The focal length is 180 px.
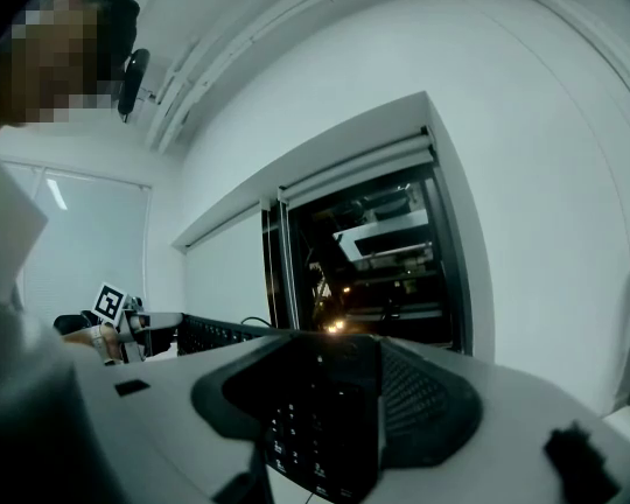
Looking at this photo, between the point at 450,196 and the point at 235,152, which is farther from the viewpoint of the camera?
the point at 235,152

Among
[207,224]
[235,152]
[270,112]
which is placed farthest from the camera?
[207,224]

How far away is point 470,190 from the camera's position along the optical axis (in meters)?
0.301

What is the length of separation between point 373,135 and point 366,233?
0.427 m

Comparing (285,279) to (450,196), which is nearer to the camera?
(450,196)

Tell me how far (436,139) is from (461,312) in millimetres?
618

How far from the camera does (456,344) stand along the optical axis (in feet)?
1.635

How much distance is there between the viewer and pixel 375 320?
78.4 centimetres

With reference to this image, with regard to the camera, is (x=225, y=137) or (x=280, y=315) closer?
(x=280, y=315)

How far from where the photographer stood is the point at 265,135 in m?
0.740

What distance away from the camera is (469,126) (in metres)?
0.290

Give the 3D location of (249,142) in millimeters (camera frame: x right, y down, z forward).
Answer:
(-356, -566, 819)

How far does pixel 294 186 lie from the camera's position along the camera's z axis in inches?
32.97

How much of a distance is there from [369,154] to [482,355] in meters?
0.807

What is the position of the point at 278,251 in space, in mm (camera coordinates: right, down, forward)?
(-194, -3, 927)

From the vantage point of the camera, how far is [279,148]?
2.191 ft

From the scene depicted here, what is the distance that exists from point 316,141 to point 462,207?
541 millimetres

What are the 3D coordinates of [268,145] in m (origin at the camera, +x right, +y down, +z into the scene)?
(-0.215, -0.474, 0.712)

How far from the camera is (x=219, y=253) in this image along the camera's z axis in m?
1.176

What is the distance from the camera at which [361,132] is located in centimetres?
54.5

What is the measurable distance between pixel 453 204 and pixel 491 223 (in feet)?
0.874

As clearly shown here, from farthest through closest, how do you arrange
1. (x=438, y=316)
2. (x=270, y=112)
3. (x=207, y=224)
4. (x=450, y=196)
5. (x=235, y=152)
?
(x=207, y=224), (x=235, y=152), (x=270, y=112), (x=438, y=316), (x=450, y=196)

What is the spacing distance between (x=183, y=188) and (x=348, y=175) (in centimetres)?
162.2
